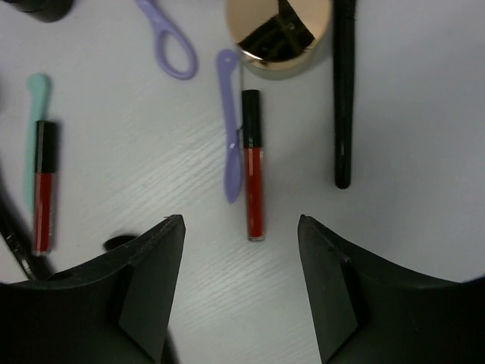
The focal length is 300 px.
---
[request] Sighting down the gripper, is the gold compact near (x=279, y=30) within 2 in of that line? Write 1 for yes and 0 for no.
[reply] 0
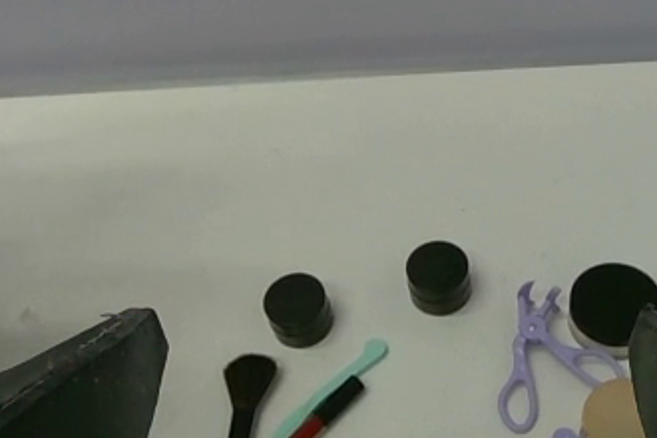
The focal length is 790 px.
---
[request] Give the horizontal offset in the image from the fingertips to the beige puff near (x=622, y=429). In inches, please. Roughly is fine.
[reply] right by 5 in
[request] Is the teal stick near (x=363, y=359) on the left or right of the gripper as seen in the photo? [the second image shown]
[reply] left
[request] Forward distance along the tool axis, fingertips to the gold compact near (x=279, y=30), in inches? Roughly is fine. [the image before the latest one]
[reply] approximately 3 in
